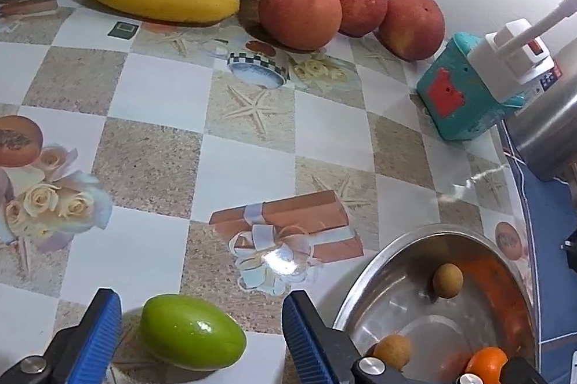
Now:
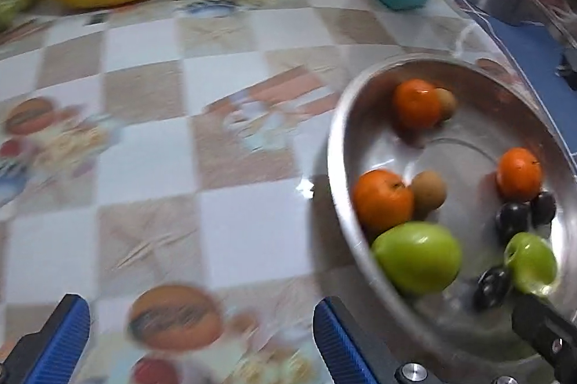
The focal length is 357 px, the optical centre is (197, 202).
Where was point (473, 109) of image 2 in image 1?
[475, 292]
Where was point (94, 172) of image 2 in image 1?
[65, 255]
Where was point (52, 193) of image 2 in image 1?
[13, 261]
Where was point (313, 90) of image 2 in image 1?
[334, 227]
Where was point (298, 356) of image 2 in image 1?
out of view
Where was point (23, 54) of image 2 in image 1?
[26, 45]
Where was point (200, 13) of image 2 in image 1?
[243, 72]
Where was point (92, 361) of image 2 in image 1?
out of view
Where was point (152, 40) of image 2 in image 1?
[177, 91]
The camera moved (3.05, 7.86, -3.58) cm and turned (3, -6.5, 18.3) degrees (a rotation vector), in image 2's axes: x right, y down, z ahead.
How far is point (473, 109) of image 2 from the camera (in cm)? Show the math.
Same point in image 1: (475, 292)
Lens distortion: too large to triangulate
Depth by eye ≈ 21.9 cm
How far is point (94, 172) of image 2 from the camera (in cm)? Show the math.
Same point in image 1: (65, 255)
Lens distortion: too large to triangulate
Depth by eye ≈ 23.2 cm
